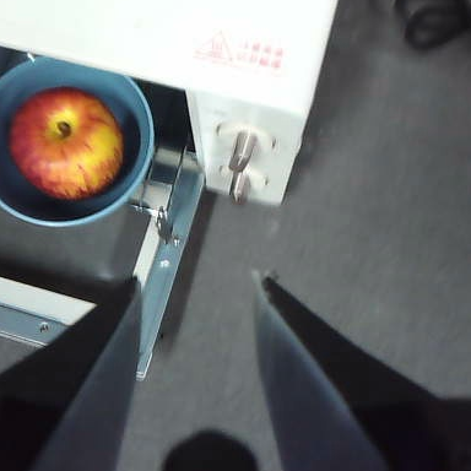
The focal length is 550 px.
In order to be centred horizontally, the apple would have to be shifted to the right.
The sideways direction that takes the gripper away from the blue bowl at pixel [0, 178] is right.
